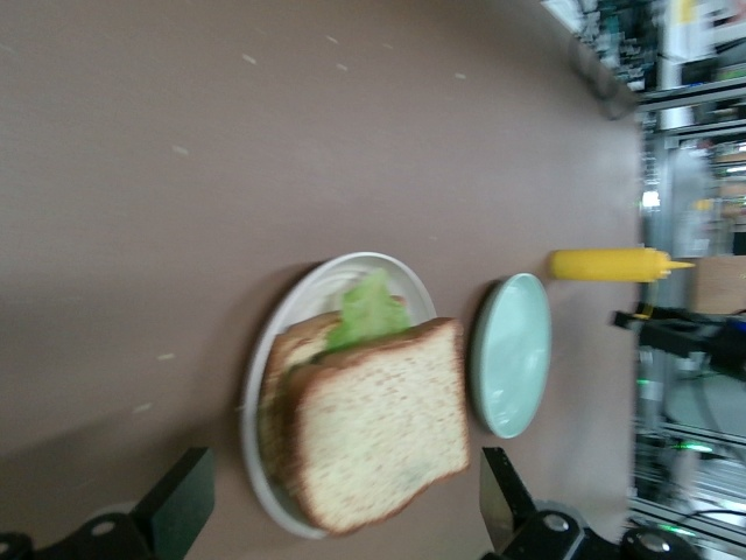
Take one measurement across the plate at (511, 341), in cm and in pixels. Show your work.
Physical size ~ 19.7 cm
Edges: (506, 438), (514, 276)
Apparent size = sqrt((514 - 506)**2 + (438 - 276)**2) = 162 px
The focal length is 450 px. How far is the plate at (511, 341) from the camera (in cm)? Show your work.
Distance = focal length * physical size / apparent size = 450 * 19.7 / 162 = 54.7 cm
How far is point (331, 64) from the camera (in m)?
0.323
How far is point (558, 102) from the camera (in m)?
0.707
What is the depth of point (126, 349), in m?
0.224
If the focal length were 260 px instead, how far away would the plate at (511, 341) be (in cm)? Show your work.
Distance = focal length * physical size / apparent size = 260 * 19.7 / 162 = 31.6 cm
